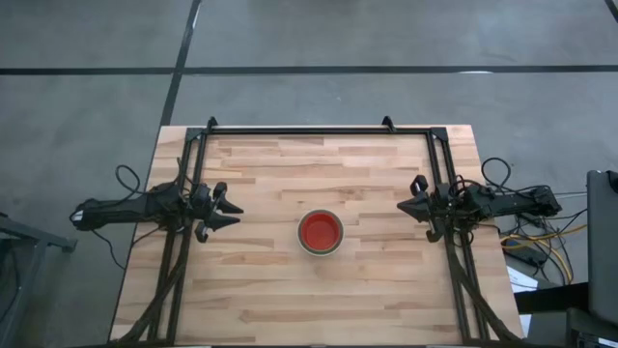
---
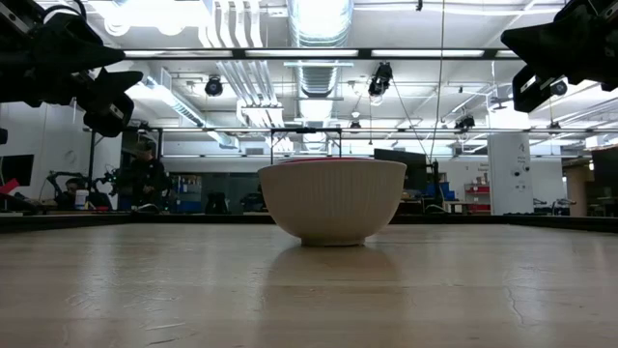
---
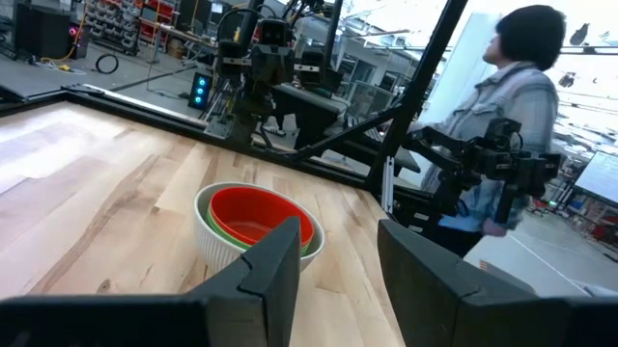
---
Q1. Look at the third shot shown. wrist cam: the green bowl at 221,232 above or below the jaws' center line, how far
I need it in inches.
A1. down 4.0 inches

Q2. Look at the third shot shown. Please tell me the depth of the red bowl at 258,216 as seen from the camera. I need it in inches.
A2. 16.0 inches

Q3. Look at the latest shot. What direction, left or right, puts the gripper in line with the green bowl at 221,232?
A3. left

